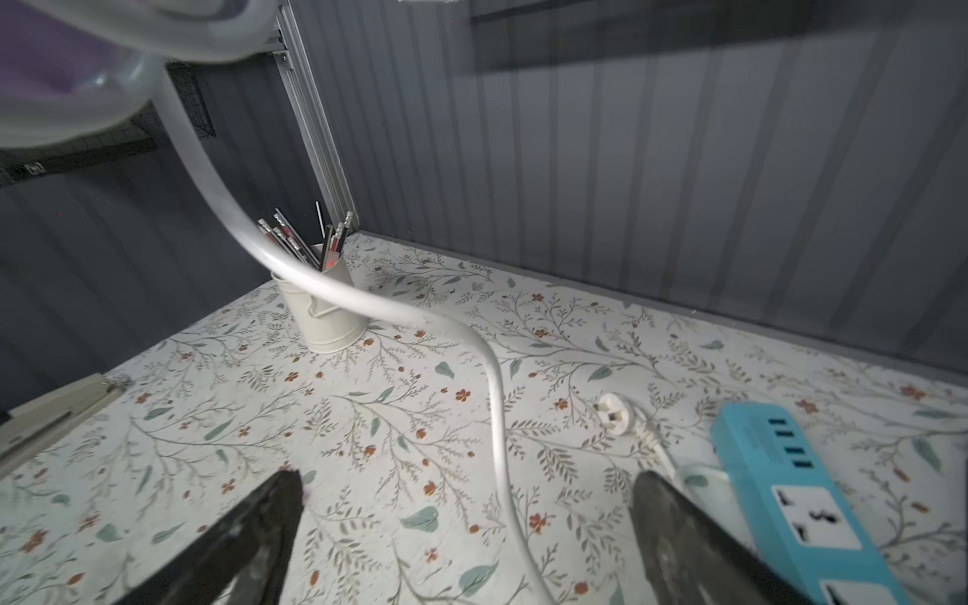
Input: How far should you strafe to line up with the white plug @ [610, 414]? (Unit: millimeters)
Output: right: 131
Input: how far is the white plug @ [610, 414] in front of gripper along the direction its pointing
(Unit: millimeters)
Output: 178
Input: Left or right: which way must the jaws travel to line up with the blue power strip @ [802, 481]?
Output: right
